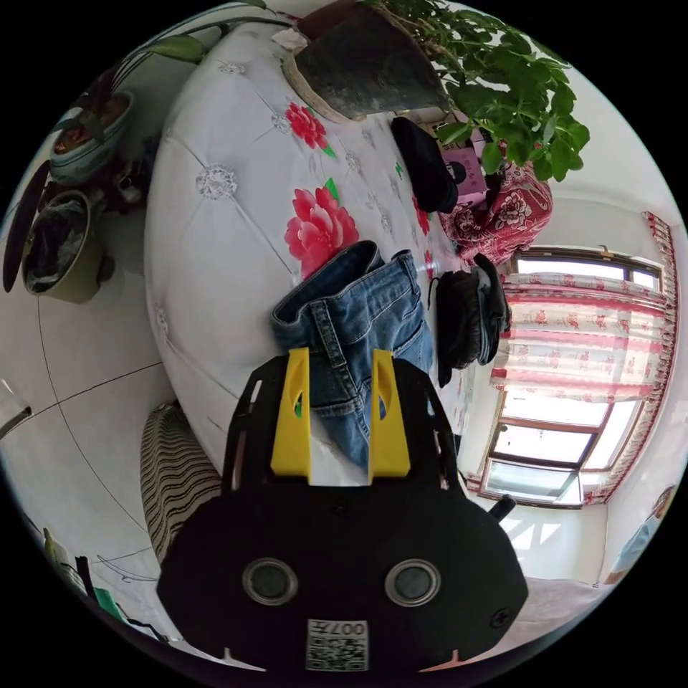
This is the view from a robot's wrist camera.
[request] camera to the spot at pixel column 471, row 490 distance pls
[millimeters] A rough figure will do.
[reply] 2264
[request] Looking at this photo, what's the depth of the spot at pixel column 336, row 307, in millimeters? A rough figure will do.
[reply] 188
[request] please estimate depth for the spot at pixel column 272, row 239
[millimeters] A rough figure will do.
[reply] 167
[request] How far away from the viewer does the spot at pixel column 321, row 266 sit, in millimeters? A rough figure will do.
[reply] 223
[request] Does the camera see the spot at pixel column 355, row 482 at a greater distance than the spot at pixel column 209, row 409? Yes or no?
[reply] yes
